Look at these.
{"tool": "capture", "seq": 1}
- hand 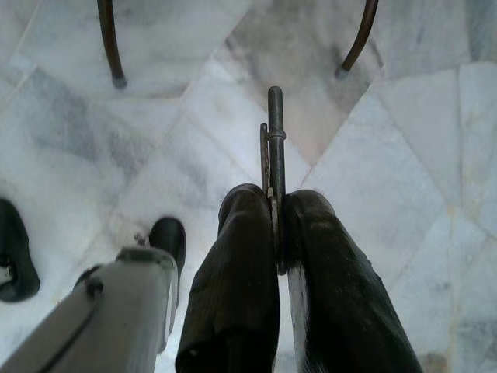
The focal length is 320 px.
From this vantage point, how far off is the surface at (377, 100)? 0.680 m from the camera.
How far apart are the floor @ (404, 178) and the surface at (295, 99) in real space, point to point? Around 0.306 m.
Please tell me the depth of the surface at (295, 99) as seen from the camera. 0.649 m from the camera.
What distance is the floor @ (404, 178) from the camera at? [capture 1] The floor @ (404, 178) sits about 0.698 m away.
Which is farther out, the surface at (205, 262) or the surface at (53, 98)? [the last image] The surface at (53, 98) is more distant.
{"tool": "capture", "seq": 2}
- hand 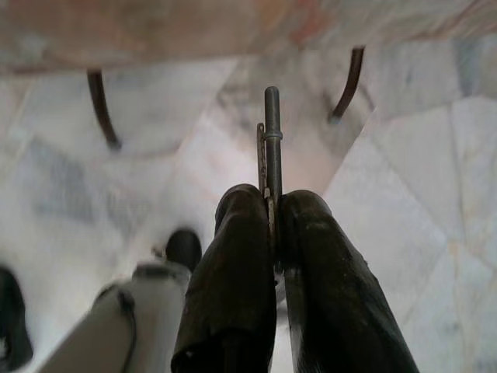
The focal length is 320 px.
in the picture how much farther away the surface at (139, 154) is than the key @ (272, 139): Estimated 0.514 m.
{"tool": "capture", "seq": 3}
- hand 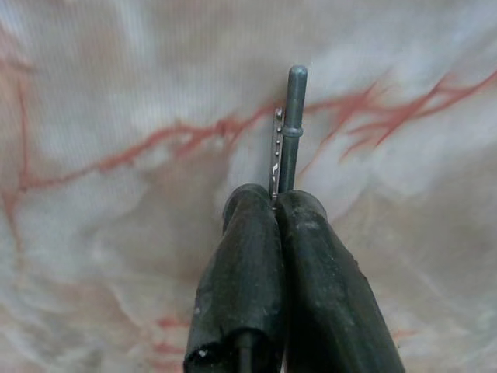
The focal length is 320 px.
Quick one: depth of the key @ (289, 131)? That's 0.102 m.
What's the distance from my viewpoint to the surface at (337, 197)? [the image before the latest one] 0.668 m from the camera.
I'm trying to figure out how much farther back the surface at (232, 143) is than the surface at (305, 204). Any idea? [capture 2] Just about 0.560 m.
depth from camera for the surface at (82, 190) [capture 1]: 0.594 m or so.
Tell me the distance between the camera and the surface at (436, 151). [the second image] Roughly 0.706 m.
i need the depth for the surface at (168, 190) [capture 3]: About 0.115 m from the camera.
